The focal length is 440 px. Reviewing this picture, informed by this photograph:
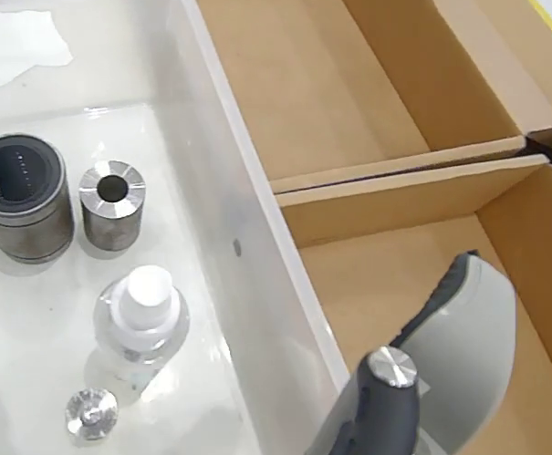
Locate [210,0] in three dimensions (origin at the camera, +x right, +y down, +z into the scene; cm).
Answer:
(-6.0, -20.7, 39.4)

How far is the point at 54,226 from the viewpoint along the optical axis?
0.223 m

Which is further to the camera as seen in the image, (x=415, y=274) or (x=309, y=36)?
(x=309, y=36)

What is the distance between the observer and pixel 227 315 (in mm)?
273

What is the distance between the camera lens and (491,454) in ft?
0.972

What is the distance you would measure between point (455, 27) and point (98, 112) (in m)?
0.282

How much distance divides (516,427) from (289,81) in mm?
300

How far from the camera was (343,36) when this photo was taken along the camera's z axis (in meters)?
0.425

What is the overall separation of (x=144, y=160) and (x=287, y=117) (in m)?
0.123

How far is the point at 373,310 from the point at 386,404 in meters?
0.233

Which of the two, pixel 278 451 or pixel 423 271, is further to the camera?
pixel 423 271

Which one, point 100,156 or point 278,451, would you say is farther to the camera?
point 100,156

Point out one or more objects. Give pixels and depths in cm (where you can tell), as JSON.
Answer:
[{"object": "bin", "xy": [232, 140], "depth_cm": 22.4}, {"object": "shorter steel bushing", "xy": [115, 202], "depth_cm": 25.0}, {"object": "dark bearing", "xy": [19, 202]}, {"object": "small bright disc", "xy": [92, 415], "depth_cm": 18.9}]

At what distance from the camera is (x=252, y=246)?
0.743 feet

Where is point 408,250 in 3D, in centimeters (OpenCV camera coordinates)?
(9.3, 1.7, 34.2)

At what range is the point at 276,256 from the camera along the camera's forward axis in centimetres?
20.5

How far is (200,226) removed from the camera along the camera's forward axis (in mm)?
294

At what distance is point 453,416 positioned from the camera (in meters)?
0.095
